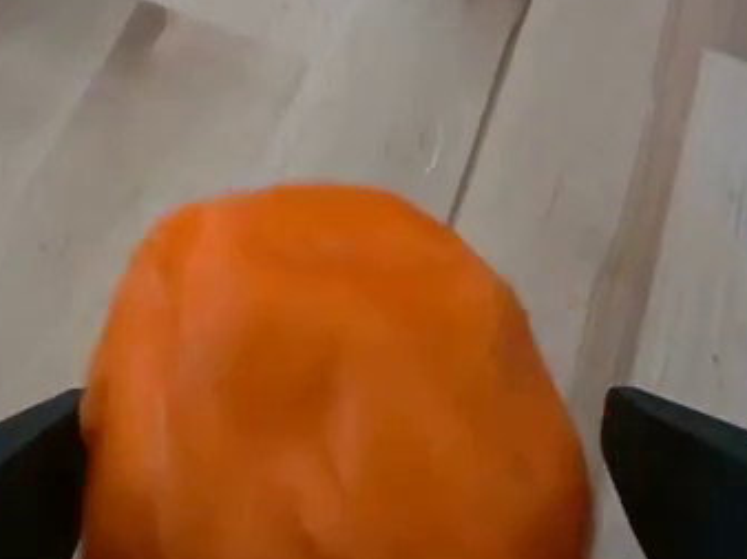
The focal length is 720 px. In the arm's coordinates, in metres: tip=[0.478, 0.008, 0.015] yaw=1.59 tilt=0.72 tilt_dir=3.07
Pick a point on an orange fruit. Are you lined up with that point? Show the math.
Orange fruit: at (337, 502)
Spot straight below the gripper: (357, 414)
Offset right in the picture ≈ -0.007 m
Offset up in the picture ≈ -0.016 m
Picture right, in the arm's axes = (cos(yaw), sin(yaw)) = (cos(1.59), sin(1.59)) = (-0.019, 1.000)
Picture up, in the arm's axes = (-sin(yaw), cos(yaw)) = (-1.000, -0.019)
Move = offset right · picture right + offset up · picture up = -0.007 · (-0.019, 1.000) + (-0.016) · (-1.000, -0.019) = (0.016, -0.007) m
New position = tip + move = (0.478, 0.008) + (0.016, -0.007) = (0.494, 0.001) m
Length of the move = √(0.016² + (-0.007)²) = 0.017 m
Lined up (within 0.02 m)? 0.017 < 0.02, so yes
